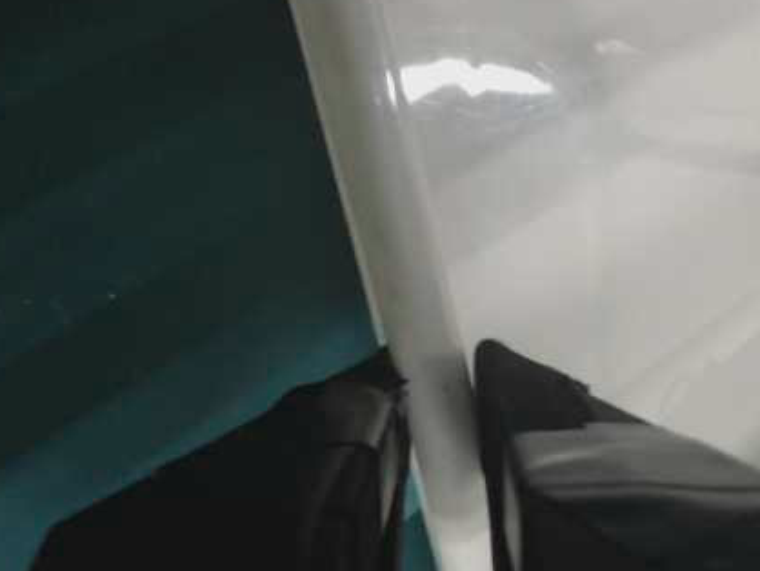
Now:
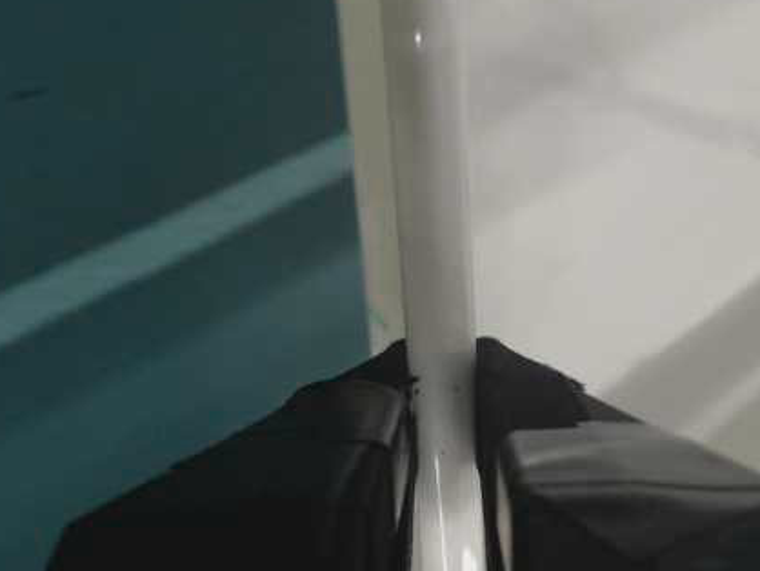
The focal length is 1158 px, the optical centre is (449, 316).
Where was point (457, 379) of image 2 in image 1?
moved
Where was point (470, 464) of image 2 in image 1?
moved
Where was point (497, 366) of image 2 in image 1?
on the gripper
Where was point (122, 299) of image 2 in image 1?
hidden
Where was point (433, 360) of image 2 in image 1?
moved
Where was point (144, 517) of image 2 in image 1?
on the gripper
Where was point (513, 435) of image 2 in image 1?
on the gripper
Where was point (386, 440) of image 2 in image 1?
on the gripper
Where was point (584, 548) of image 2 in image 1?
on the gripper
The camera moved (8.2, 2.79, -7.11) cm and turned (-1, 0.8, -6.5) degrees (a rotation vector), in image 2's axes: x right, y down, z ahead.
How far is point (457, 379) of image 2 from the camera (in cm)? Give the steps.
Match in image 1: it moved, so can't triangulate
Depth by eye ≈ 14.4 cm
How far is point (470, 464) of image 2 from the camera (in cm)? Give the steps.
Match in image 1: it moved, so can't triangulate
Depth by eye ≈ 15.0 cm
